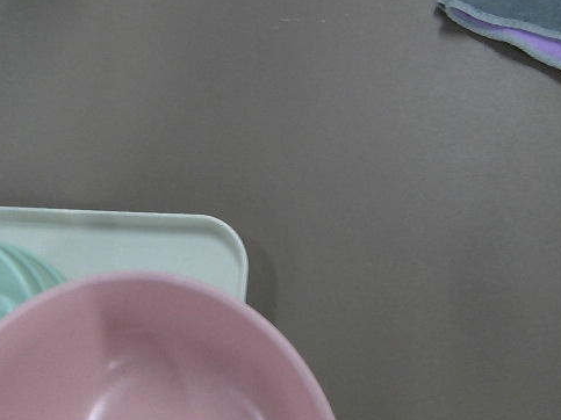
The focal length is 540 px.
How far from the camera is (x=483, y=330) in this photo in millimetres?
309

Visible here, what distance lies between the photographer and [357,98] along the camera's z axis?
36.1 centimetres

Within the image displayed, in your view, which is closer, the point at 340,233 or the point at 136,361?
the point at 136,361

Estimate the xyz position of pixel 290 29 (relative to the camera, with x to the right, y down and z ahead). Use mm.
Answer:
(8, -129, 384)

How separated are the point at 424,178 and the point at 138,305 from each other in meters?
0.205

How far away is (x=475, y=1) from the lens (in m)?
0.350

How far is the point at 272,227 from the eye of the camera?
0.349m

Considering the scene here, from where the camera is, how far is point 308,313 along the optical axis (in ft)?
1.083

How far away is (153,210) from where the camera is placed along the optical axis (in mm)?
368

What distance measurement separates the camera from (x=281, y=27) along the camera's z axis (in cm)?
38.6

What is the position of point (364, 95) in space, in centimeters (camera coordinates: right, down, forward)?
(5.7, -7.7, 36.1)

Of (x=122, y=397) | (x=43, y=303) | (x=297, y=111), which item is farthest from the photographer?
(x=297, y=111)

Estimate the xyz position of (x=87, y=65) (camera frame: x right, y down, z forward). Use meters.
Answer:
(-0.145, -0.109, 0.409)

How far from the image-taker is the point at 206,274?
34.8 centimetres

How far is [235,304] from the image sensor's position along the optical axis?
198 mm

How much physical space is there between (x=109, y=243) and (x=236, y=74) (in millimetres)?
146

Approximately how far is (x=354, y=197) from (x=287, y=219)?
0.046 m

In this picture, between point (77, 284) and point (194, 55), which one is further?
point (194, 55)

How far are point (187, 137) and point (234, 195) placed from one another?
5.6 cm

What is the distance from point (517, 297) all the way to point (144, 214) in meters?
0.239

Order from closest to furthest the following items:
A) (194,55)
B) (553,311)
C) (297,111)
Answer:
(553,311), (297,111), (194,55)

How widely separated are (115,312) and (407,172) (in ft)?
0.681

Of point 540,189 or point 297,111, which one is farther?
point 297,111
